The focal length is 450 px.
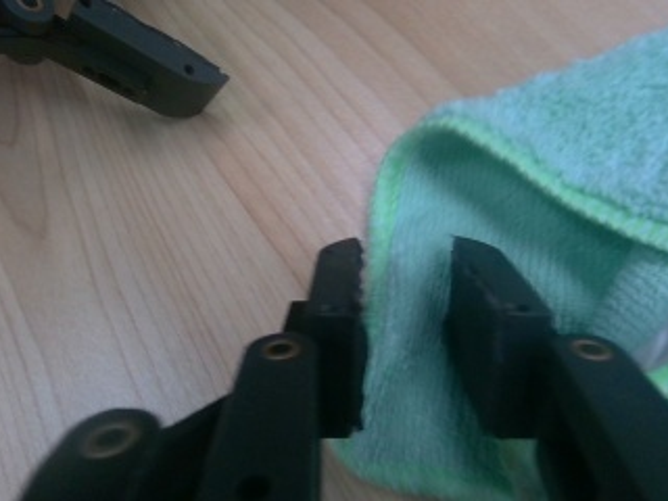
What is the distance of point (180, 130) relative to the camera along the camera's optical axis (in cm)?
15.2

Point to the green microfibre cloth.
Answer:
(593,157)

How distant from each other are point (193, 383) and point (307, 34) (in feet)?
0.401

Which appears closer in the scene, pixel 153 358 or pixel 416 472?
pixel 416 472

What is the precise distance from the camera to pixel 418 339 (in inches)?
3.75

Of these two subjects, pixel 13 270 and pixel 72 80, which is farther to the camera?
pixel 72 80

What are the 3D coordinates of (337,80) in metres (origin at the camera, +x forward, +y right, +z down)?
(0.152, 0.001, -0.057)

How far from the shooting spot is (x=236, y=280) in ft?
0.419

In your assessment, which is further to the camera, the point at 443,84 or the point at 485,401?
the point at 443,84

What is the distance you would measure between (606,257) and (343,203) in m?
0.070

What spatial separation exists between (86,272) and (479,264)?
11.1 cm

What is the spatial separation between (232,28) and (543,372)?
158 mm

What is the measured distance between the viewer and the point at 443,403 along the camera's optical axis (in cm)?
8.9

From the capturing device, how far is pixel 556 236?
100 millimetres

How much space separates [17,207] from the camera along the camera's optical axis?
0.486 ft

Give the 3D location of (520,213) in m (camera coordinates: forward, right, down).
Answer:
(0.106, 0.045, -0.009)

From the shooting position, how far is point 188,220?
5.43 inches

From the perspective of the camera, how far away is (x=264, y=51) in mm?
162
